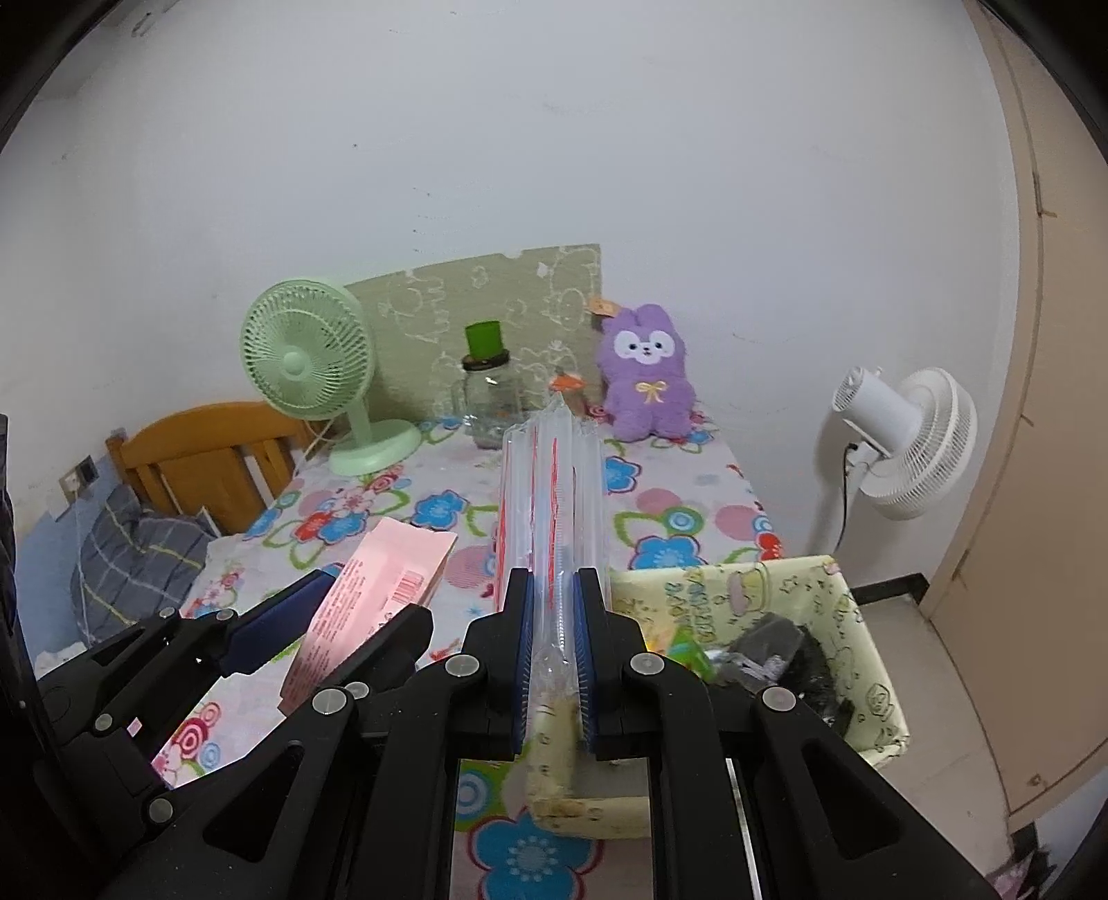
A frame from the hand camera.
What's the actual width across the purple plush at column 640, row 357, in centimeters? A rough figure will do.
It's about 12 cm across.
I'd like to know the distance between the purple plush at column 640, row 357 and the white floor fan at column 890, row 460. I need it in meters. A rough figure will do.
~0.47 m
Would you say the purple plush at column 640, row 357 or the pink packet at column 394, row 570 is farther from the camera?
The purple plush lies farther out.
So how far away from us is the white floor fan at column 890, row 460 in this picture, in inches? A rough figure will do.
The depth is 22 in.
